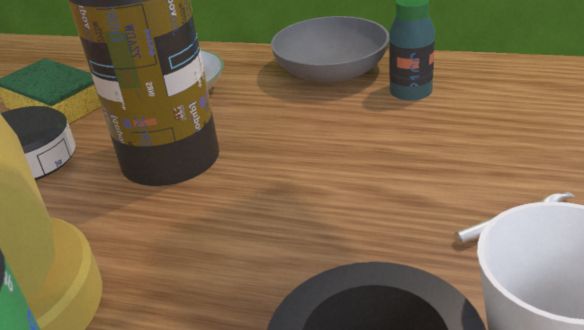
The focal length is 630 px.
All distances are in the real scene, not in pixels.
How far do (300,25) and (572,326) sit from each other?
1.633 feet

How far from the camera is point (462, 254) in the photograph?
42.9 centimetres

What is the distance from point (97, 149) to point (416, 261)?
1.053ft

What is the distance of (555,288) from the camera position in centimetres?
36.6

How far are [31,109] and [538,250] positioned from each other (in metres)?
0.46

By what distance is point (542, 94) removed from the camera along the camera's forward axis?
596 mm

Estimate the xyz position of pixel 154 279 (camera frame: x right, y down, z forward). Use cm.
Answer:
(-9.6, 7.9, 43.9)

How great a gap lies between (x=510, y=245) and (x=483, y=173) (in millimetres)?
159

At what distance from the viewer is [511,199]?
1.550 ft

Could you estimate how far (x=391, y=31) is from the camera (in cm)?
58.8

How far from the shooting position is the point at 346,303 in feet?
1.16

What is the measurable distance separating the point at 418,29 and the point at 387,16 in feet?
0.81

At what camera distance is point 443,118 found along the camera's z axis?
1.897ft

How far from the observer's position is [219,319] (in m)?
0.40

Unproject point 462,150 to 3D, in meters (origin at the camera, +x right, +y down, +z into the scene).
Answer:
(0.145, -0.012, 0.532)

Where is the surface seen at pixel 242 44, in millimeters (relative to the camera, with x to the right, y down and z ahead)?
(-59, -144, 760)

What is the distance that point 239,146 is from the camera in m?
0.57
